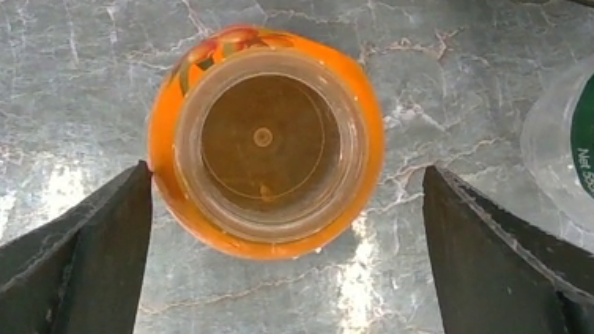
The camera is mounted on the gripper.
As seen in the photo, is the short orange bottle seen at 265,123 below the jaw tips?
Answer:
No.
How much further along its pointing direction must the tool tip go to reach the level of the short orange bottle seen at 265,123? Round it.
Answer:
It's 1 centimeter.
